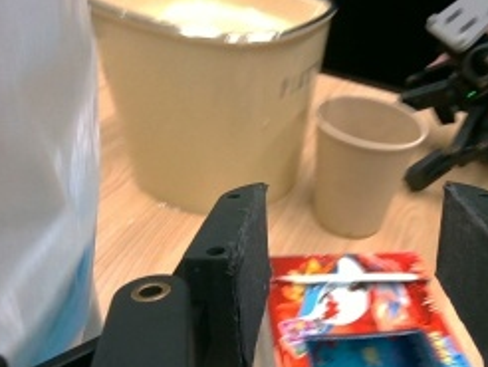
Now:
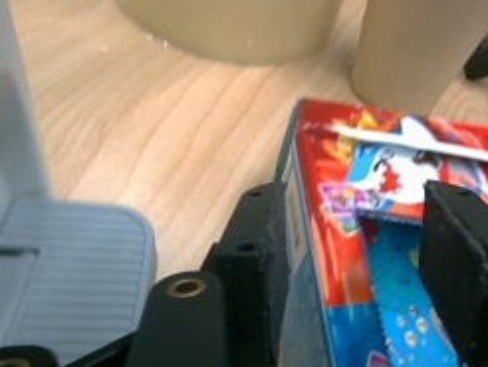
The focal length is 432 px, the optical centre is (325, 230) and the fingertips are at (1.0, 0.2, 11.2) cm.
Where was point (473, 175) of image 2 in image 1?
[394, 292]
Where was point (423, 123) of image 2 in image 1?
[355, 260]
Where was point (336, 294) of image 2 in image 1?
out of view
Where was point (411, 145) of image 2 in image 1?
[344, 281]
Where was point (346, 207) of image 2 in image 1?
[298, 336]
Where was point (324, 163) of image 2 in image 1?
[283, 306]
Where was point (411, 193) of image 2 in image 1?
[347, 315]
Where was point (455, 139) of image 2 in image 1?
[378, 268]
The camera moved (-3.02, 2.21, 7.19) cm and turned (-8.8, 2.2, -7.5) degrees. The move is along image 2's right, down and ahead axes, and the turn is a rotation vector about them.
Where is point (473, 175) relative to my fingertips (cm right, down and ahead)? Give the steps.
Match in image 1: (394, 292)
Lens distortion: small
Without the rotation = (394, 292) rotated by (8.8, -2.2, 7.5) degrees = (372, 232)
Disparity in x = 372 - 473 = -101 px
Pixels from centre = 372 - 325 = 47 px
Depth = (focal length × move right - pixels from centre × move ahead) / disparity = (432 × (-3.02) - 47 × 7.19) / (-101) = (-1304.64 - 337.93) / (-101) = -1642.57 / (-101) = 16.3 cm
Right of the camera = (x - centre x) × depth / focal length = (473 - 325) × 16.3 / 432 = 5.6 cm
Down from the camera = (y - centre y) × depth / focal length = (175 - 230) × 16.3 / 432 = -2.1 cm
Offset = (right, down, depth) - fingertips = (5.6, -2.1, 16.3) - (1.0, 0.2, 11.2) = (4.6, -2.3, 5.1) cm
Would the fingertips close on that exact spot? no
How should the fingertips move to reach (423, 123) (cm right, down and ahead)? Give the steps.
Match in image 1: (355, 260)
Lens distortion: small
Without the rotation = (355, 260) rotated by (8.8, -2.2, 7.5) degrees = (339, 196)
Disparity in x = 339 - 423 = -84 px
Pixels from centre = 339 - 325 = 14 px
Depth = (focal length × move right - pixels from centre × move ahead) / disparity = (432 × (-3.02) - 14 × 7.19) / (-84) = (-1304.64 - 100.66) / (-84) = -1405.3 / (-84) = 16.7 cm
Right of the camera = (x - centre x) × depth / focal length = (423 - 325) × 16.7 / 432 = 3.8 cm
Down from the camera = (y - centre y) × depth / focal length = (123 - 230) × 16.7 / 432 = -4.1 cm
Offset = (right, down, depth) - fingertips = (3.8, -4.1, 16.7) - (1.0, 0.2, 11.2) = (2.8, -4.3, 5.5) cm
Would the fingertips close on that exact spot? no
